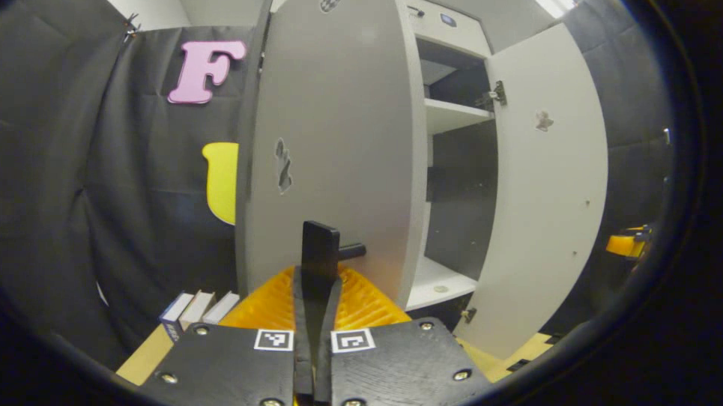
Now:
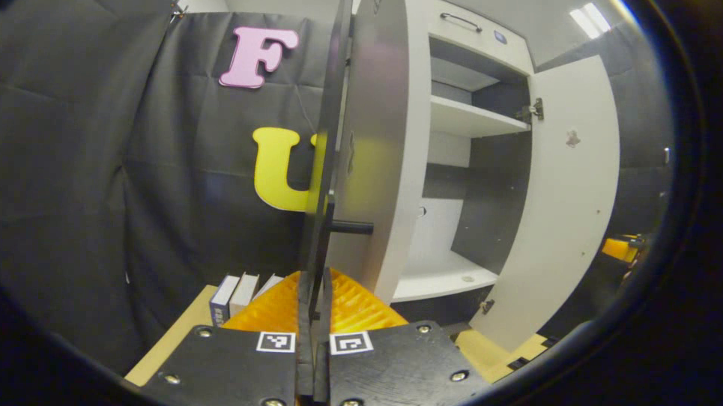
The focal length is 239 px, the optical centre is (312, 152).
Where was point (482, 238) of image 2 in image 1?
[455, 242]
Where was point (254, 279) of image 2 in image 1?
[208, 297]
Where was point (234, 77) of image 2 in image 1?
[182, 94]
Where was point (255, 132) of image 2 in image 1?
[205, 149]
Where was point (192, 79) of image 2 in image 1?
[142, 99]
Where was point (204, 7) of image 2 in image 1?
[158, 24]
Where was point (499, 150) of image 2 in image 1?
[461, 144]
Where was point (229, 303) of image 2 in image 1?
[179, 319]
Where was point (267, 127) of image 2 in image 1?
[216, 142]
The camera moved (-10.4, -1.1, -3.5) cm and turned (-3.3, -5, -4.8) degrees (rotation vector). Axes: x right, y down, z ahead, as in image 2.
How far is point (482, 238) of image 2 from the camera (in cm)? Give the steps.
Same point in image 1: (455, 242)
Lens distortion: too large to triangulate
Depth: about 57.1 cm
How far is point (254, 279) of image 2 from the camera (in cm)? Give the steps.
Same point in image 1: (208, 297)
Lens distortion: too large to triangulate
Depth: about 54.6 cm
